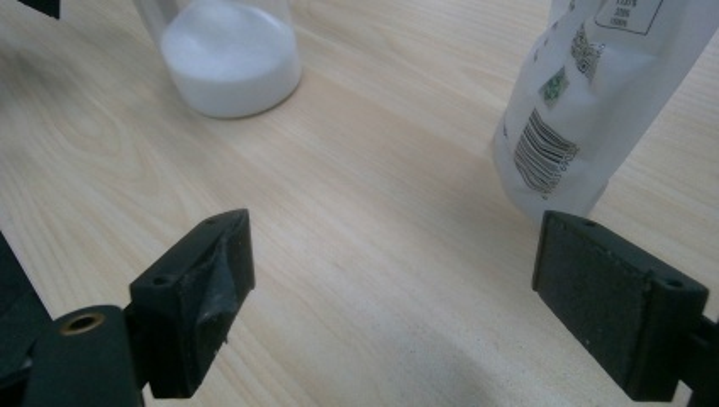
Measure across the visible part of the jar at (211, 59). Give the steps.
Actual size: about 7.4 cm
Opposite edges: (163, 59), (297, 59)
Size in the image = 297 - 163 = 134 px
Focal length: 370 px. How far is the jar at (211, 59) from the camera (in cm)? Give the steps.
Depth = focal length * actual size / size in the image = 370 * 7.4 / 134 = 20.4 cm
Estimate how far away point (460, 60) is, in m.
0.25
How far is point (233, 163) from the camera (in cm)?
20.0
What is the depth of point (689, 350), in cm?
6.2
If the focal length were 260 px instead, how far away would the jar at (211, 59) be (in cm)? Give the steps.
Depth = focal length * actual size / size in the image = 260 * 7.4 / 134 = 14.4 cm
